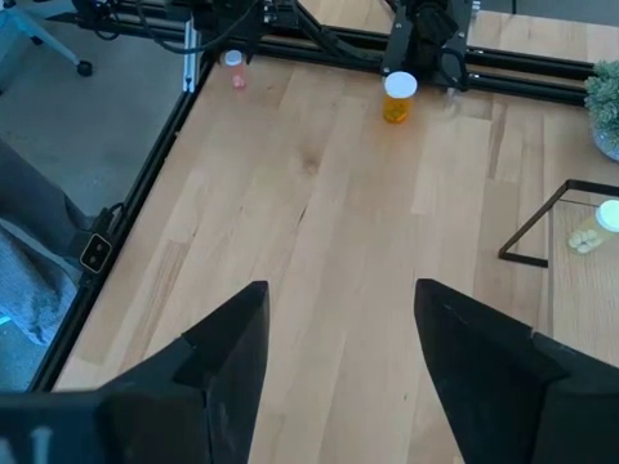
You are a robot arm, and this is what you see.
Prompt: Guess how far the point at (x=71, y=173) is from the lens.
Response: 1631 millimetres

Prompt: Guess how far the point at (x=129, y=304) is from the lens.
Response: 541 millimetres

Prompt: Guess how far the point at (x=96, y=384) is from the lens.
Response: 498 millimetres

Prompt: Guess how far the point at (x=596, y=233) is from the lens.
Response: 355 millimetres

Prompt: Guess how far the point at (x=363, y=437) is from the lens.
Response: 458 millimetres

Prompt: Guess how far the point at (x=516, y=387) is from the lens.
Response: 64 millimetres

